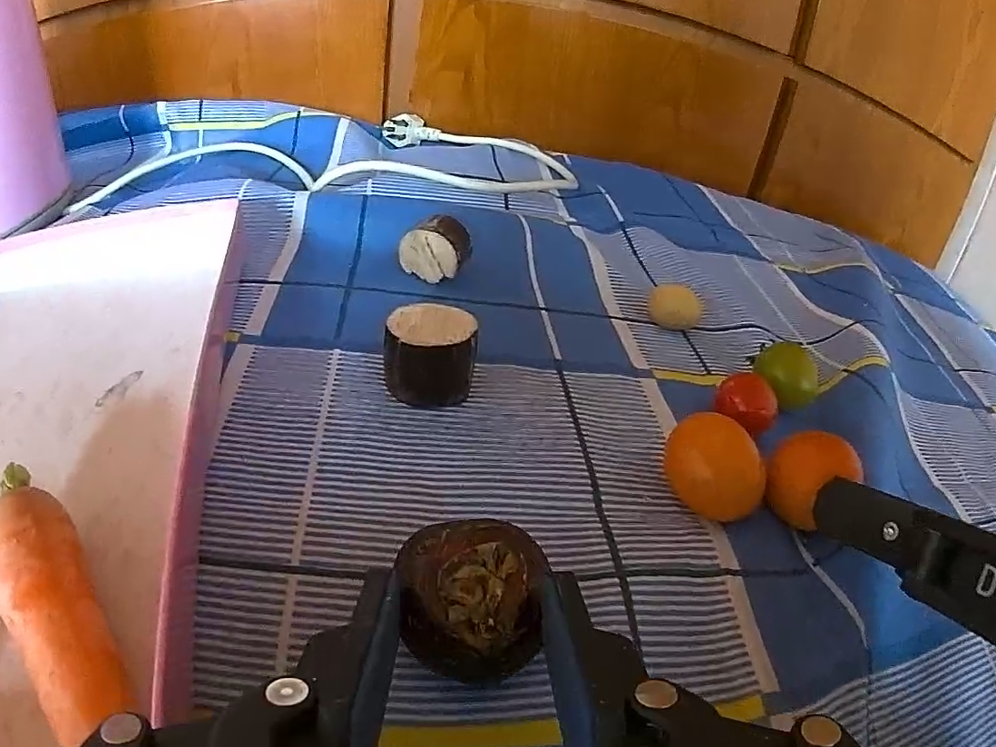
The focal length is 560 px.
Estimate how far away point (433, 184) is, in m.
0.338
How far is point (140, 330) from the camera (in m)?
0.207
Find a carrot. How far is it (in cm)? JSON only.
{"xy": [52, 606], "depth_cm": 9.6}
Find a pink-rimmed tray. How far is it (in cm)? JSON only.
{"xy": [197, 388], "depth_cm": 14.4}
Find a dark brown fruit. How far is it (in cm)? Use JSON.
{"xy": [473, 602], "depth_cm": 11.8}
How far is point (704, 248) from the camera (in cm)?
36.1
